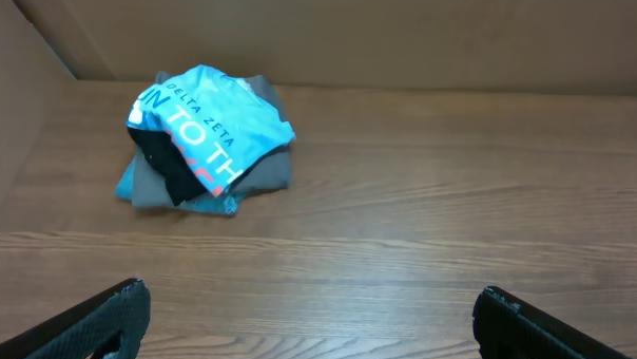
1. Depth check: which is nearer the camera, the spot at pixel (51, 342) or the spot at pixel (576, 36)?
spot at pixel (51, 342)
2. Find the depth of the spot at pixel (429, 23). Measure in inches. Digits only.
25.1
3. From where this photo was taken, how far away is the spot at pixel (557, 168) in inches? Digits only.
27.8
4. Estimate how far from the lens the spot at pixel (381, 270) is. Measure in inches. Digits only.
22.9
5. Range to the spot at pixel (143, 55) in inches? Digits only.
28.5
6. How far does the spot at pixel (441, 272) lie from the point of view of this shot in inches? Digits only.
23.0
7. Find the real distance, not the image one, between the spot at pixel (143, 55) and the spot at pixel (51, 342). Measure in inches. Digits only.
31.3
